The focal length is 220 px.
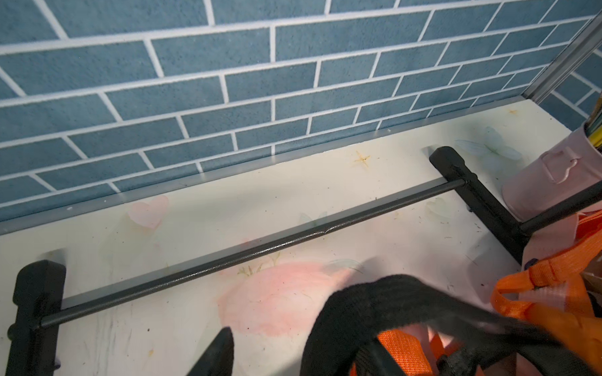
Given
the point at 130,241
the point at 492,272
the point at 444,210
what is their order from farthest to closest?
the point at 444,210 > the point at 492,272 > the point at 130,241

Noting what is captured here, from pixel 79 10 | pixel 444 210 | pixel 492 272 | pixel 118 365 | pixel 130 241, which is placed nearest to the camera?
pixel 79 10

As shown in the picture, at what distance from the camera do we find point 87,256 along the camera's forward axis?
25.8cm

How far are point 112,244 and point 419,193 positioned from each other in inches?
16.66

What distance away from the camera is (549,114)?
532mm

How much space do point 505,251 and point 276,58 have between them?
38.8 cm

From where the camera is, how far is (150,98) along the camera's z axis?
9.24 inches

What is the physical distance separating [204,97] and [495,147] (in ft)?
1.681

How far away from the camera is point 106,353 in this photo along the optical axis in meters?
0.207

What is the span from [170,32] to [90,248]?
25.1 centimetres

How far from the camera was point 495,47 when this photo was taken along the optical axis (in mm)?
394

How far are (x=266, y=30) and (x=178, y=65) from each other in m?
0.093

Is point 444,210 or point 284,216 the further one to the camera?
point 444,210

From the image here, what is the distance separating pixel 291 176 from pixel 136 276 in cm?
23.0

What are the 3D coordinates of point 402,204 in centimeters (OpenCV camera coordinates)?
(14.9, 2.4, 33.6)

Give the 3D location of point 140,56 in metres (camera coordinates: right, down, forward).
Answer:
(-0.146, -0.111, 0.206)

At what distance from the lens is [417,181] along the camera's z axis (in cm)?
37.3

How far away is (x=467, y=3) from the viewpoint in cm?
31.2

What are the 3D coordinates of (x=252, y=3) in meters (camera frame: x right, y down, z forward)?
(-0.045, -0.158, 0.214)

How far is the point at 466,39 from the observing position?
1.174 ft

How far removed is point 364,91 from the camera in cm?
35.9

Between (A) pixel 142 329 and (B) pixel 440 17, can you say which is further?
(B) pixel 440 17

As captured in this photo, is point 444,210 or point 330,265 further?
point 444,210
